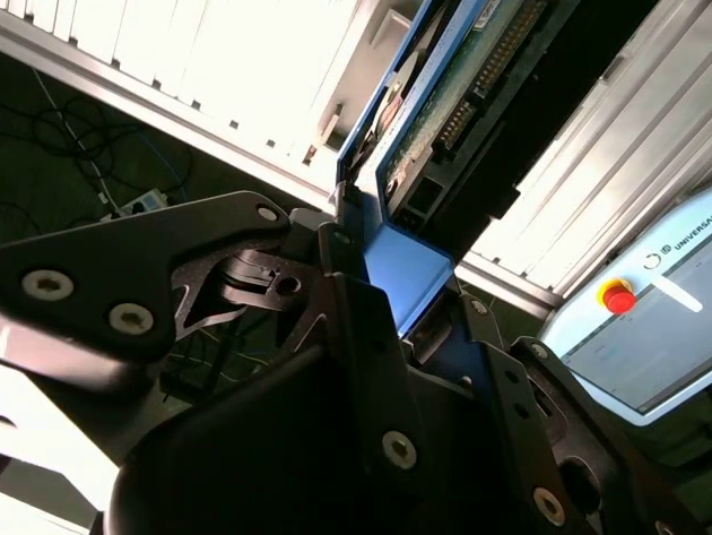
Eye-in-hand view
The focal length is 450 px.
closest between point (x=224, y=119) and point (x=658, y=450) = point (x=224, y=119)
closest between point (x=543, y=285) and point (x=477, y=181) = point (x=477, y=181)
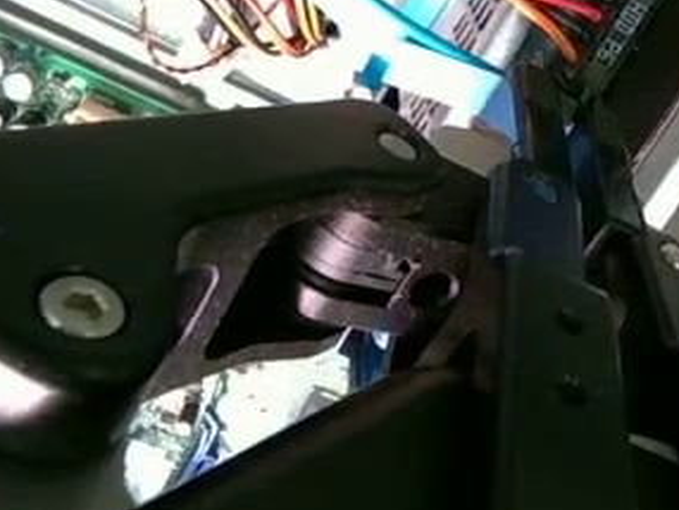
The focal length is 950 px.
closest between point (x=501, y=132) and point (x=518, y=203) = point (x=518, y=203)
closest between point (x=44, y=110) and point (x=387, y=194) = point (x=387, y=194)
